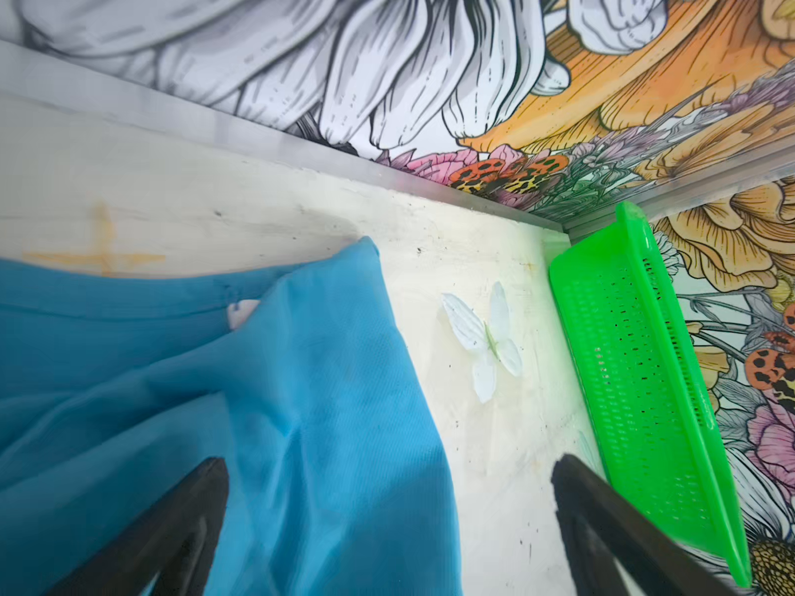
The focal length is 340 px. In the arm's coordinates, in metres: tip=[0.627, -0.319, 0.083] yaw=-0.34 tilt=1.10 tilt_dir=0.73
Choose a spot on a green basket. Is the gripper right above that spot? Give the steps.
Green basket: pixel (624, 324)
Spot straight below the gripper: (293, 473)
Error right in the picture ≈ 0.330 m
Error up in the picture ≈ 0.119 m
Picture right, in the arm's axes = (cos(yaw), sin(yaw)) = (cos(-0.34), sin(-0.34)) = (0.943, -0.333)
Picture up, in the arm's axes = (-sin(yaw), cos(yaw)) = (0.333, 0.943)
Move = error right × picture right + error up × picture up = 0.330 × (0.943, -0.333) + 0.119 × (0.333, 0.943) = (0.351, 0.002) m
Goal = tip + move = (0.627, -0.319) + (0.351, 0.002) = (0.978, -0.317) m
Distance to move = √(0.351² + 0.002²) = 0.351 m
Lined up (within 0.02 m)? 0.351 ≥ 0.02, so no
